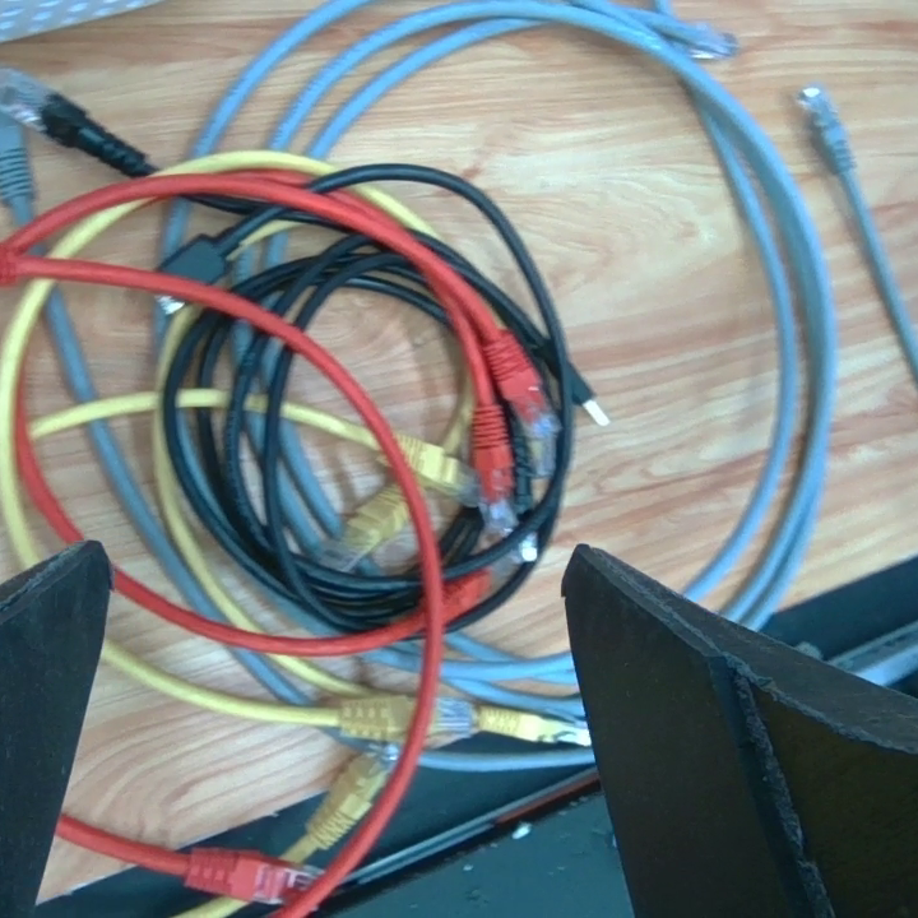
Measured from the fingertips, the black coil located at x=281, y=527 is 0.118 m away.
